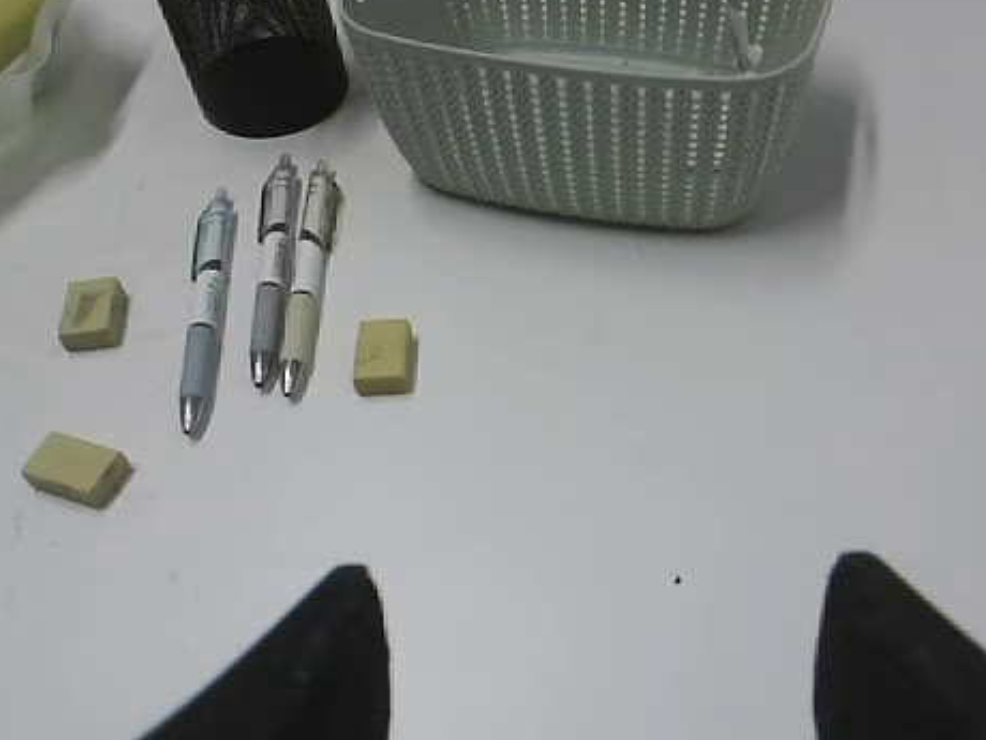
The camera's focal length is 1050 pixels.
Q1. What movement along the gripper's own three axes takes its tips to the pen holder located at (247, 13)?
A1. Left by 153 mm; up by 44 mm; forward by 418 mm

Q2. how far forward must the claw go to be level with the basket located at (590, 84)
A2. 322 mm

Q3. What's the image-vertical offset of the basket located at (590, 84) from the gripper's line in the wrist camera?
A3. Up by 25 mm

